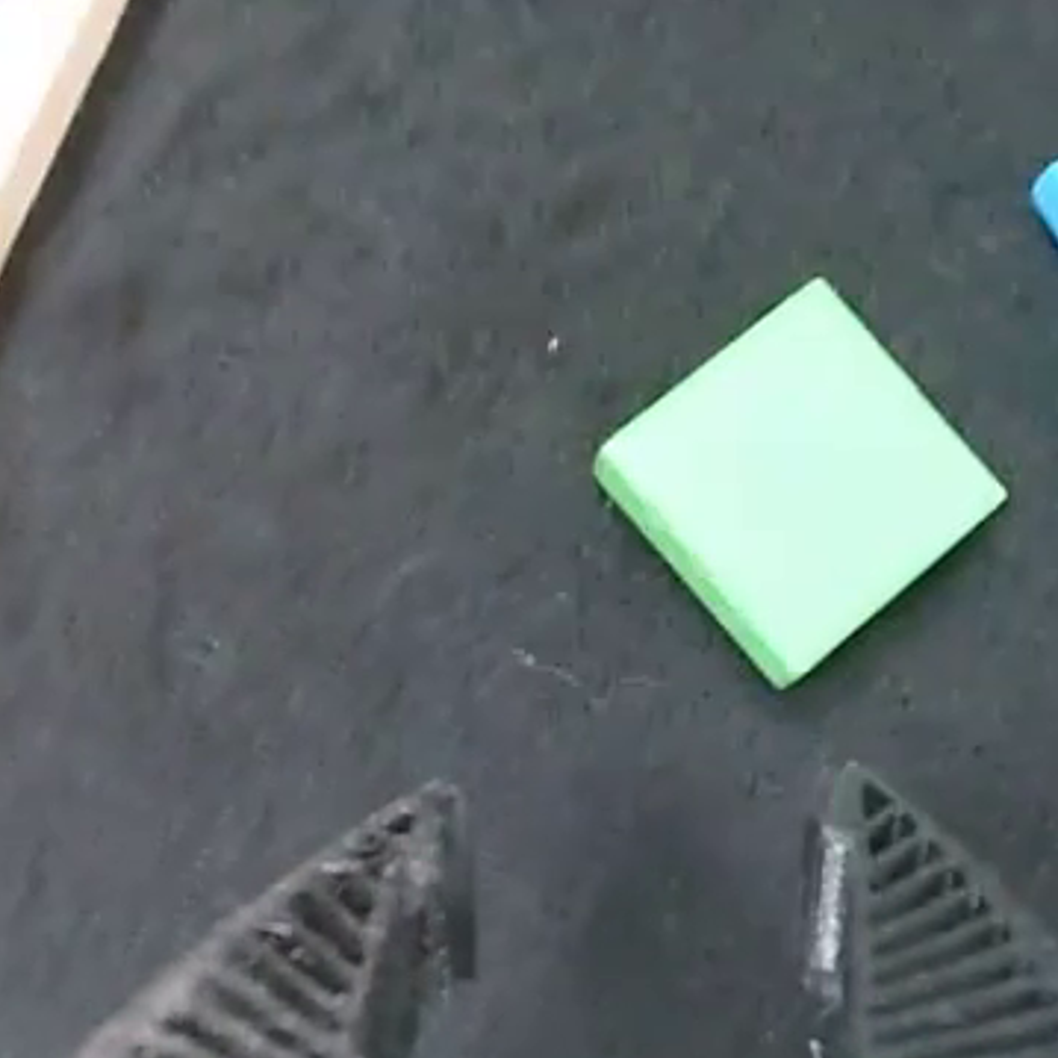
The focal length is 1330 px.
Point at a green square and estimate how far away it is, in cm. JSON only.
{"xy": [800, 481], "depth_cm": 15.6}
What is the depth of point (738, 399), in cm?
15.7
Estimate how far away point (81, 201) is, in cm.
16.1
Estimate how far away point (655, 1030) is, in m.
0.15
